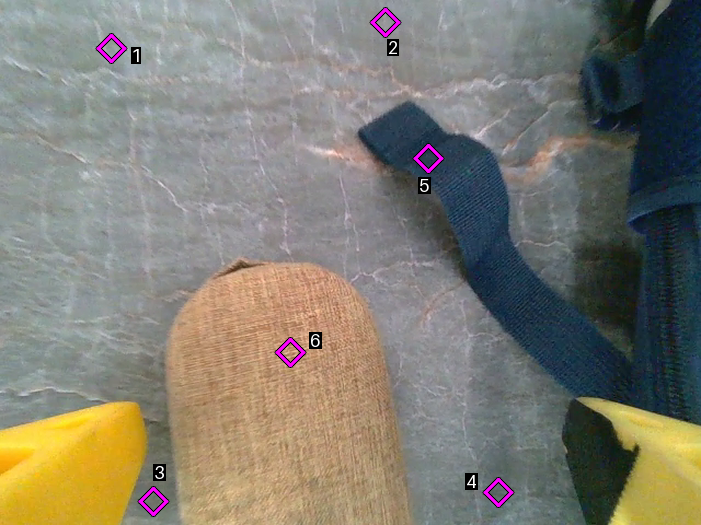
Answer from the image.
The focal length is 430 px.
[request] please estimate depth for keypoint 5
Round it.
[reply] about 0.15 m
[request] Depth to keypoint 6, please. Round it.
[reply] about 0.11 m
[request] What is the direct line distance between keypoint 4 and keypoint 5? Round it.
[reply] about 0.12 m
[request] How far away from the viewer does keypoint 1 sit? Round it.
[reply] about 0.14 m
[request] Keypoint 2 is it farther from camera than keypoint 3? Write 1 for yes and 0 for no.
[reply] 1
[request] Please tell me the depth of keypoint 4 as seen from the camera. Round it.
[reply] about 0.16 m
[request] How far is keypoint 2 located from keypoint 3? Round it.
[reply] about 0.18 m
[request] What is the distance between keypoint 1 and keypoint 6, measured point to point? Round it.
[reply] about 0.12 m
